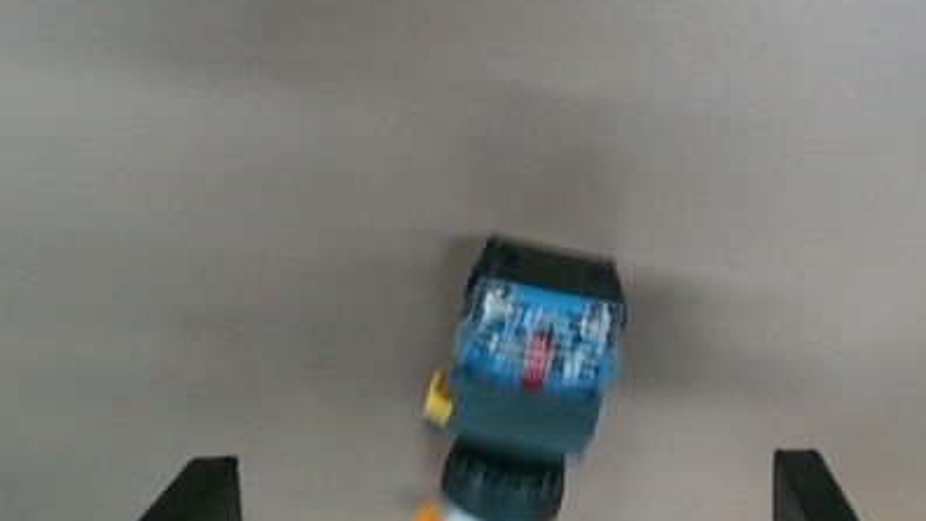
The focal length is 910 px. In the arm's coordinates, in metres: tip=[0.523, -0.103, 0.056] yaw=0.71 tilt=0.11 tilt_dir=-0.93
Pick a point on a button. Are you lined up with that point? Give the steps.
Button: at (515, 435)
Spot straight below the gripper: (514, 400)
Error right in the image ≈ 0.001 m
Error up in the image ≈ -0.008 m
Image right, in the arm's axes = (cos(yaw), sin(yaw)) = (cos(0.71), sin(0.71)) = (0.758, 0.652)
Image up, in the arm's axes = (-sin(yaw), cos(yaw)) = (-0.652, 0.758)
Move = error right × image right + error up × image up = 0.001 × (0.758, 0.652) + (-0.008) × (-0.652, 0.758) = (0.006, -0.005) m
New position = tip + move = (0.523, -0.103) + (0.006, -0.005) = (0.529, -0.108) m
Distance to move = √(0.006² + (-0.005)²) = 0.008 m
Lined up (within 0.02 m)? 0.008 < 0.02, so yes
